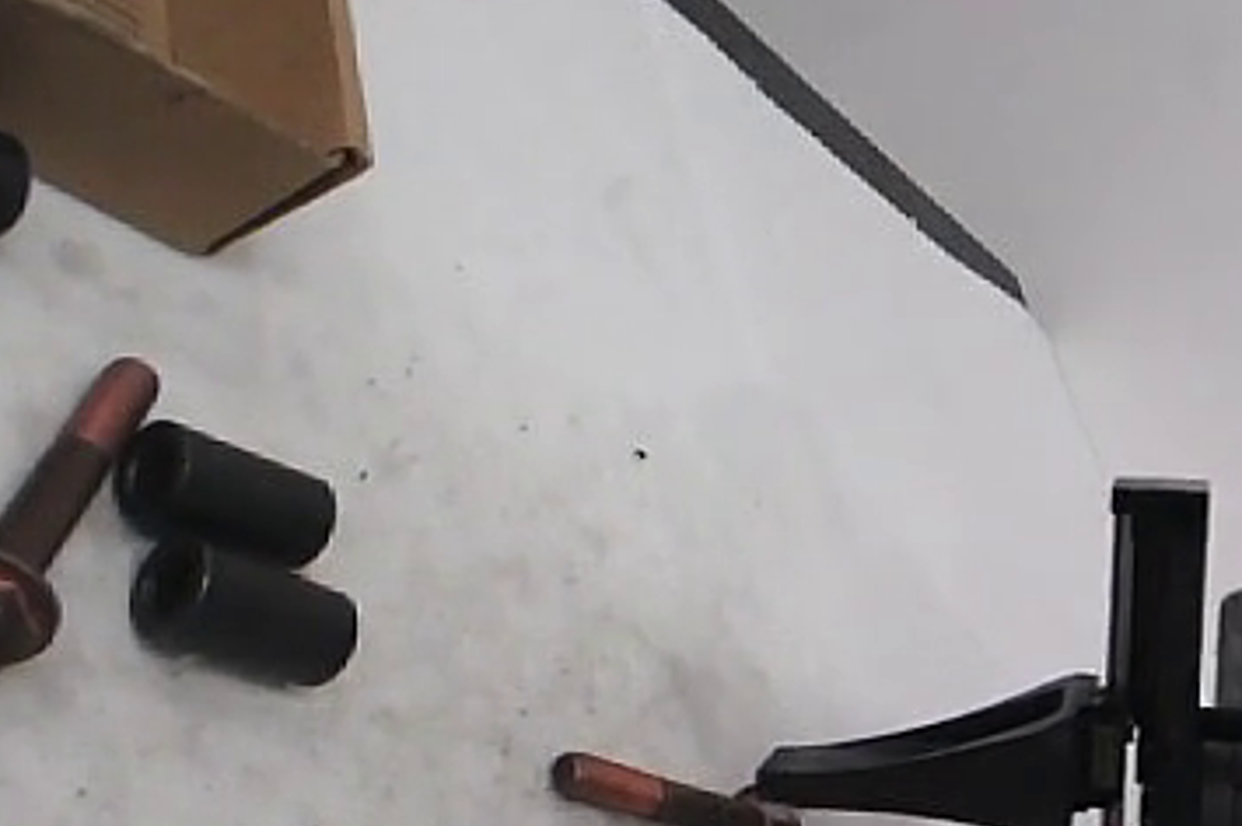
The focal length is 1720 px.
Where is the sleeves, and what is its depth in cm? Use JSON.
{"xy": [232, 491], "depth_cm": 29.0}
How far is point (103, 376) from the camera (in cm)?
29.1
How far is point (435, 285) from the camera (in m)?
0.406
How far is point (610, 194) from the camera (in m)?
0.516
